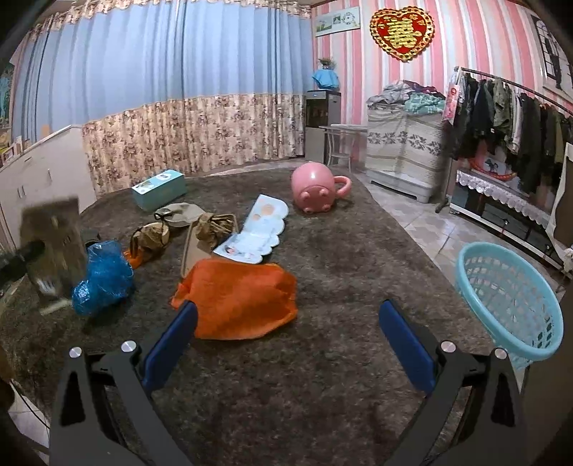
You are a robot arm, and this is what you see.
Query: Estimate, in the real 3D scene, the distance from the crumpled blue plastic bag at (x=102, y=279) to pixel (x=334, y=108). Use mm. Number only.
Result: 3004
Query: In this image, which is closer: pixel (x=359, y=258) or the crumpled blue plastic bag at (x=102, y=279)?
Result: crumpled blue plastic bag at (x=102, y=279)
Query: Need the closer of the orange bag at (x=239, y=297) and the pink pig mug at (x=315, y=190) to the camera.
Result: orange bag
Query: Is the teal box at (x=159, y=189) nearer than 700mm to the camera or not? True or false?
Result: True.
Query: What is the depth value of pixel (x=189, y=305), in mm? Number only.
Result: 97
